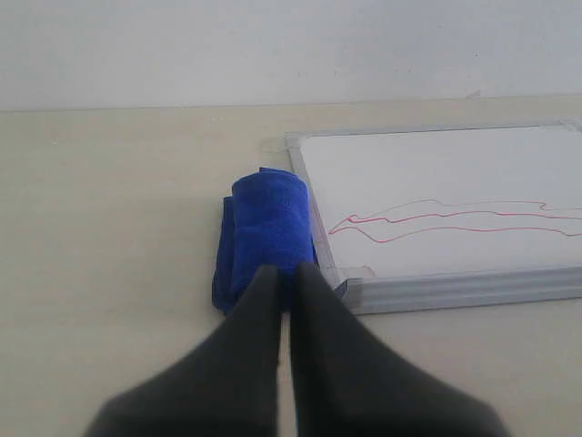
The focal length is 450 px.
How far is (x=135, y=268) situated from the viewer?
0.378m

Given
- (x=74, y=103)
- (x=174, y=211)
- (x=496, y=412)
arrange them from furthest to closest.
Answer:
(x=74, y=103) → (x=174, y=211) → (x=496, y=412)

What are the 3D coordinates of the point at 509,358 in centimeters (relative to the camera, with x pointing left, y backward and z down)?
(-14.9, -30.7, 10.8)

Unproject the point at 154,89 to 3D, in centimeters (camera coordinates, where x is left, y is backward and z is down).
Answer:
(19.4, -64.4, -15.5)

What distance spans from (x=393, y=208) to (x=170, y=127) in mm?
328

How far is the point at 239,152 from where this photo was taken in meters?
0.549

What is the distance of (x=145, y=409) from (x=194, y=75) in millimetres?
628

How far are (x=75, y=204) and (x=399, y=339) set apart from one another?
1.106ft

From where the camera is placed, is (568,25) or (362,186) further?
(568,25)

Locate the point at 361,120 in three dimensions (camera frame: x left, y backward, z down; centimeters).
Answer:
(-10.1, -62.9, -10.9)

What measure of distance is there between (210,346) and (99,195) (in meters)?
0.435

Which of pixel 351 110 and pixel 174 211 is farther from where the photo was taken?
pixel 351 110

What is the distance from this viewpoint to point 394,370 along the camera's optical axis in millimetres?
68

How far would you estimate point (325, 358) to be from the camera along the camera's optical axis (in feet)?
0.235

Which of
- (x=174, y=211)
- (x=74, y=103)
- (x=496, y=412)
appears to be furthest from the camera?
(x=74, y=103)

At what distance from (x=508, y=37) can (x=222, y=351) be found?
2.333ft

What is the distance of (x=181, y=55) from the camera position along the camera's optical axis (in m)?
0.619

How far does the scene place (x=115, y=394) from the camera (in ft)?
0.929

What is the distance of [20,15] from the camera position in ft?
1.878

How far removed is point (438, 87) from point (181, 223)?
0.462 m

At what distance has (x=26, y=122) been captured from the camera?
615 mm

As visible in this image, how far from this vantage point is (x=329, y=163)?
1.718 ft
